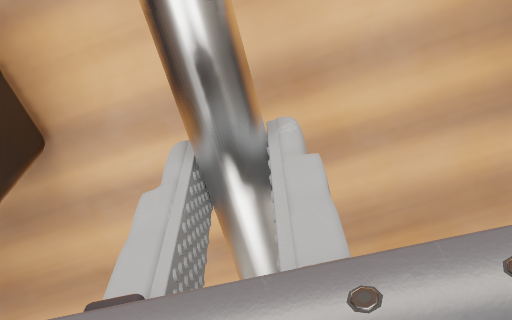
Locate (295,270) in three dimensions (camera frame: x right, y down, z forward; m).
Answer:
(0.006, 0.017, 0.068)

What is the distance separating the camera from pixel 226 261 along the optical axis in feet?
0.88

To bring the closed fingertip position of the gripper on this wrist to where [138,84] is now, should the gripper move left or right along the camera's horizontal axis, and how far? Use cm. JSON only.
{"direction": "left", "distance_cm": 5.1}

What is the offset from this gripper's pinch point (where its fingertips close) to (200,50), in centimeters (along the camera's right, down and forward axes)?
(-0.9, -2.6, -4.1)

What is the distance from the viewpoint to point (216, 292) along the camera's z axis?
0.07 meters

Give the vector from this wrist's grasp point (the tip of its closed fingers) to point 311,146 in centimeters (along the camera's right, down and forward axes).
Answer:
(3.5, -0.5, 7.6)

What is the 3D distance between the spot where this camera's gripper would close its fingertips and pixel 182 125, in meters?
0.08

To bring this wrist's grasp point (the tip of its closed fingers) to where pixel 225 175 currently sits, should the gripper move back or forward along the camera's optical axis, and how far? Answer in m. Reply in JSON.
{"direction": "back", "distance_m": 0.023}

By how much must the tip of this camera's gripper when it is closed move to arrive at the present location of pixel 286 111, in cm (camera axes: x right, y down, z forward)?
(2.1, -2.2, 6.6)

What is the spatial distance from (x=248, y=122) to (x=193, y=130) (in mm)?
16

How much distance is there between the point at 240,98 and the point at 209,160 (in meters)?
0.02

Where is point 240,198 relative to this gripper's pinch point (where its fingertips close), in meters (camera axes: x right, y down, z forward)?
(0.001, 0.014, -0.019)

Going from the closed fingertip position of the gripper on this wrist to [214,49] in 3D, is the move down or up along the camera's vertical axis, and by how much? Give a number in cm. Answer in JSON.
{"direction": "up", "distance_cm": 2.7}

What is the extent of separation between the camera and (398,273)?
0.204ft

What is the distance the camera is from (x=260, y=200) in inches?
5.49

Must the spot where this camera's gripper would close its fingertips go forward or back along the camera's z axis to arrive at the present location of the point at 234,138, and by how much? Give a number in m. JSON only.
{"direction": "back", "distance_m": 0.028}

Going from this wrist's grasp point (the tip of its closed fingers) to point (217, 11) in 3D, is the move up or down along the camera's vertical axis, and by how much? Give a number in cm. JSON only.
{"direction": "up", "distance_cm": 3.6}

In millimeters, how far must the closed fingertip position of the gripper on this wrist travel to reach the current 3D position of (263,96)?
69

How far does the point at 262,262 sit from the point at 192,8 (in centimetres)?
8.5

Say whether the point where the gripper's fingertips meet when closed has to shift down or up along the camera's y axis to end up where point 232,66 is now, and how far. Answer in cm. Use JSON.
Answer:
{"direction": "up", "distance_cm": 2.3}
